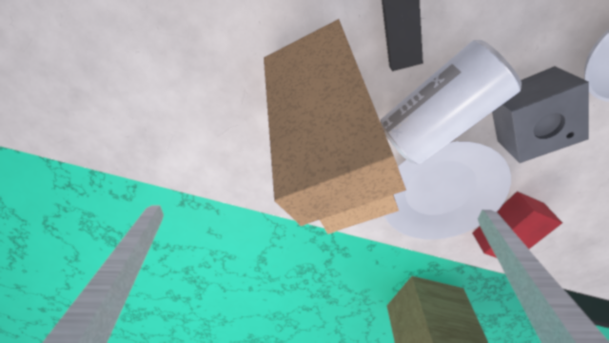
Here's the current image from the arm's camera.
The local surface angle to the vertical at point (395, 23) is 90°.
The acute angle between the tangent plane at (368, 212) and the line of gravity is 90°.
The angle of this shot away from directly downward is 35°.
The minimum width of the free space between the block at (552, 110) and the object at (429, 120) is 1.0 cm.
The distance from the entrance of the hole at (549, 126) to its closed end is 0.7 cm.
